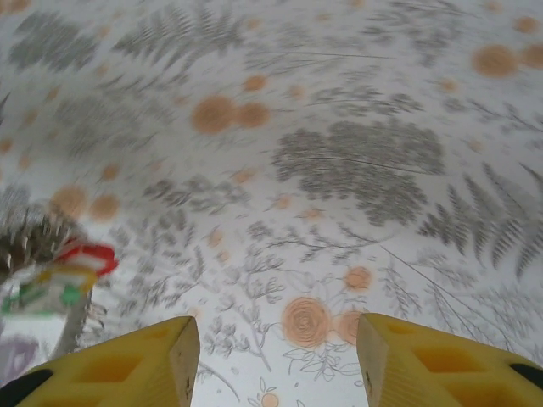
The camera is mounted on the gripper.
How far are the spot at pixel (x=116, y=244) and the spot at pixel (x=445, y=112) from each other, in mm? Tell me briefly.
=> The spot at pixel (x=116, y=244) and the spot at pixel (x=445, y=112) are 336 mm apart.
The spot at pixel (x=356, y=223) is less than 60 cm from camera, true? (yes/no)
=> yes
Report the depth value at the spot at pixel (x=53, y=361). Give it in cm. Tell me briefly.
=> The camera is separated from the spot at pixel (x=53, y=361) by 6.7 cm.
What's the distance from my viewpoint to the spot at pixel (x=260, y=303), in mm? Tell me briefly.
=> Measured from the camera, the spot at pixel (x=260, y=303) is 280 mm away.
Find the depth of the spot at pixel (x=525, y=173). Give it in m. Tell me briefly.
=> The spot at pixel (x=525, y=173) lies at roughly 0.284 m from the camera.
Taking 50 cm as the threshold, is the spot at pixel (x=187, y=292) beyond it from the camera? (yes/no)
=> no
